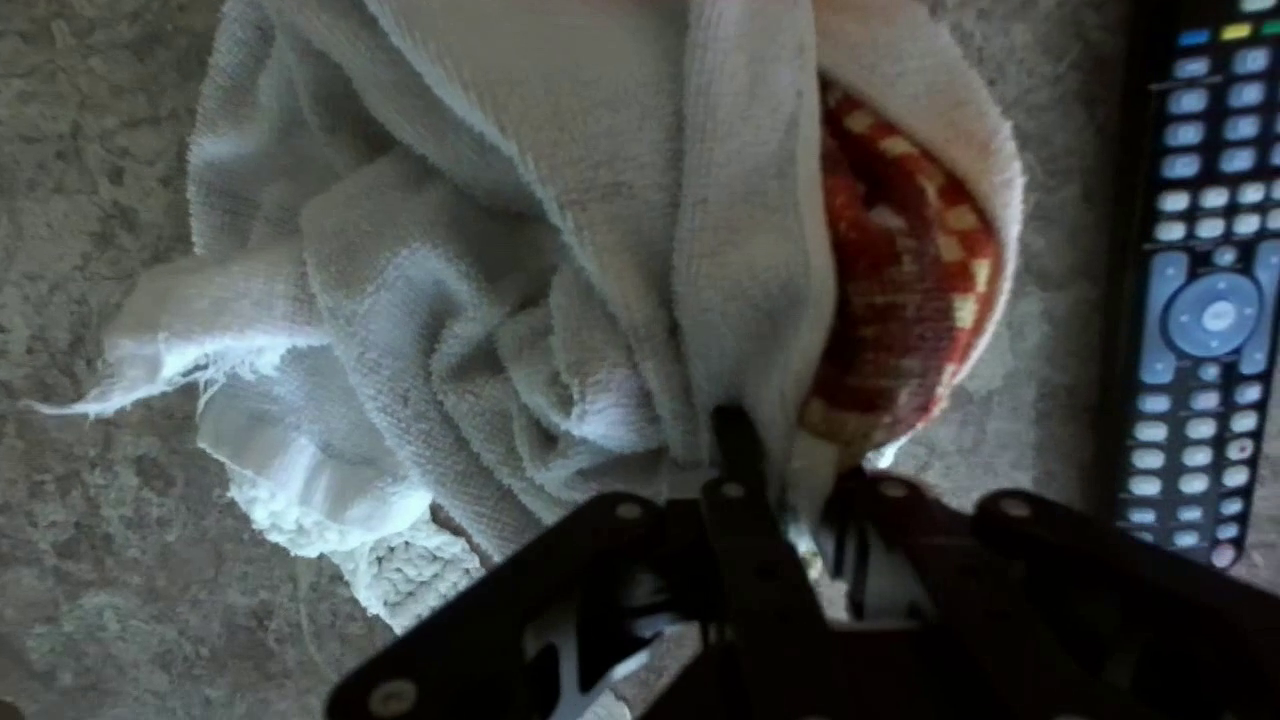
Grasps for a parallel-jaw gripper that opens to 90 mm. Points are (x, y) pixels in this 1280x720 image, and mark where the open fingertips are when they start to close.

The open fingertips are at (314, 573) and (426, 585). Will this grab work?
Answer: Yes

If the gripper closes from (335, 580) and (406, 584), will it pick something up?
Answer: Yes

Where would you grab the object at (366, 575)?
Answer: [[330, 581], [411, 583]]

